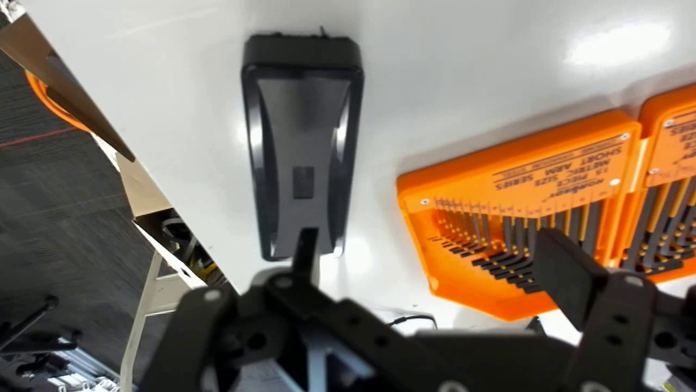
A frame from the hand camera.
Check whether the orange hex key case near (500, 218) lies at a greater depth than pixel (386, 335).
Yes.
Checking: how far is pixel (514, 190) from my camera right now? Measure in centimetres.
23.2
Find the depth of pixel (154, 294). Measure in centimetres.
129.1
